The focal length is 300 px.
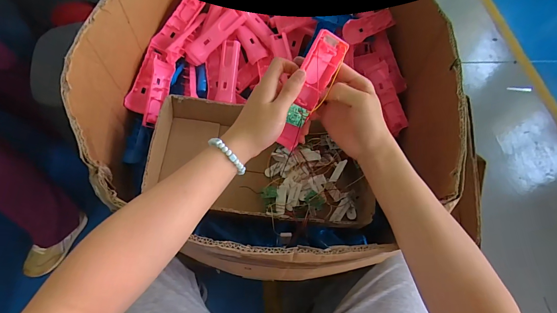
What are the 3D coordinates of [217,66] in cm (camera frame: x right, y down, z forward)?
(-14.8, -21.8, 71.5)

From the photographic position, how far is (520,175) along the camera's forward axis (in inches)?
60.01

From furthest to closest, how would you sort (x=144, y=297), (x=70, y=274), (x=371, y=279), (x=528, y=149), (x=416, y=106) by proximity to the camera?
1. (x=528, y=149)
2. (x=416, y=106)
3. (x=371, y=279)
4. (x=144, y=297)
5. (x=70, y=274)

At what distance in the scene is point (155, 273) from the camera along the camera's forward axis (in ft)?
0.989

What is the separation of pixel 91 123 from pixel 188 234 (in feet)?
1.037

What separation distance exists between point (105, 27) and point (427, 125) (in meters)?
0.624

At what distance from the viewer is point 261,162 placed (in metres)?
0.629

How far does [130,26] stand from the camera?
2.025 feet

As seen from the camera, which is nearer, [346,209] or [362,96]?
[362,96]

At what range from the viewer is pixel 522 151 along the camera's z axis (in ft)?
5.061

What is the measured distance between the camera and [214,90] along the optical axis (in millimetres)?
716

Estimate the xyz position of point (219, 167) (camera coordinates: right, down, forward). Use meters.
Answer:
(-0.069, 0.013, 0.343)

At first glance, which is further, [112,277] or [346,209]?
[346,209]

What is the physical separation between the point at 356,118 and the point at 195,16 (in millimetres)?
534

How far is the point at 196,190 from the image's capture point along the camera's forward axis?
32.7 cm

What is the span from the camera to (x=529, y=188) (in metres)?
1.511

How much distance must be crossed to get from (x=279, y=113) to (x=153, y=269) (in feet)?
0.706

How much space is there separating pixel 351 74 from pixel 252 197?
1.020 feet

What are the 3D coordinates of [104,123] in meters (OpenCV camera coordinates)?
(-0.327, -0.061, 0.553)

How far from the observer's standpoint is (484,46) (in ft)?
7.066

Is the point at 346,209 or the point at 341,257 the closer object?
the point at 341,257

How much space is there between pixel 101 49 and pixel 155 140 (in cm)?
19.1

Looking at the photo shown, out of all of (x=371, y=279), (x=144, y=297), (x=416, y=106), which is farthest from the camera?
(x=416, y=106)
